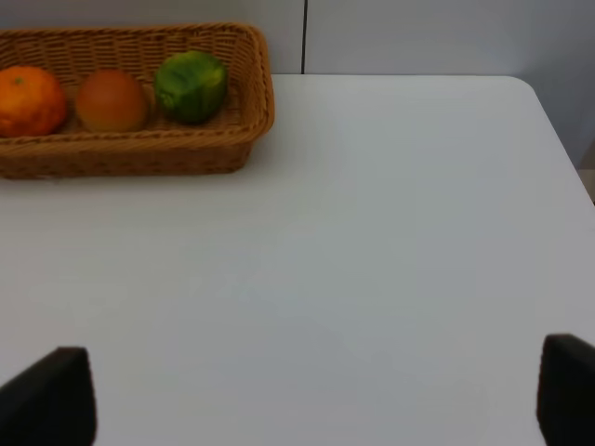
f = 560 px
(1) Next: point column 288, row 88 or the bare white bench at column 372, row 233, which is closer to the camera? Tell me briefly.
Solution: It's the bare white bench at column 372, row 233.
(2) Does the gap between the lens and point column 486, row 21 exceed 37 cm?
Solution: Yep
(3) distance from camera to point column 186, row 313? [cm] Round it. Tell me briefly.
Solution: Looks like 43 cm.
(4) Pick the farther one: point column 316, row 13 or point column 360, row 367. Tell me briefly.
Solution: Point column 316, row 13, I'd say.
